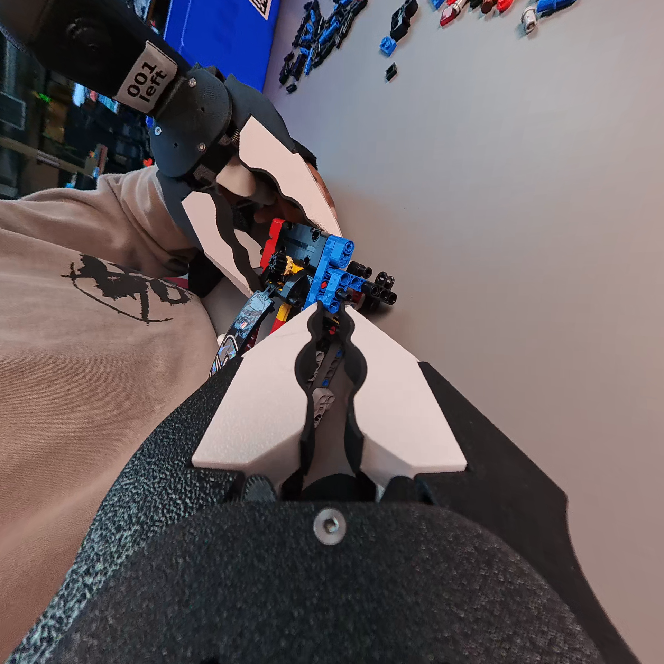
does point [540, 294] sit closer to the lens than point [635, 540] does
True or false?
false
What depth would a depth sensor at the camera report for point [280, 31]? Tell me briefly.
37.5 centimeters or so.
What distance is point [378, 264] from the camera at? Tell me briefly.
19.1 centimeters.
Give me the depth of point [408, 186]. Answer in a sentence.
That's 18.2 centimeters.
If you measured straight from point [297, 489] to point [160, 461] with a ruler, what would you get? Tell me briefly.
16.9 centimeters
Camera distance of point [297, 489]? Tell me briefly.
Somewhere near 20.8 centimeters.
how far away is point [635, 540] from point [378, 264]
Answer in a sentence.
I get 16.7 centimeters.
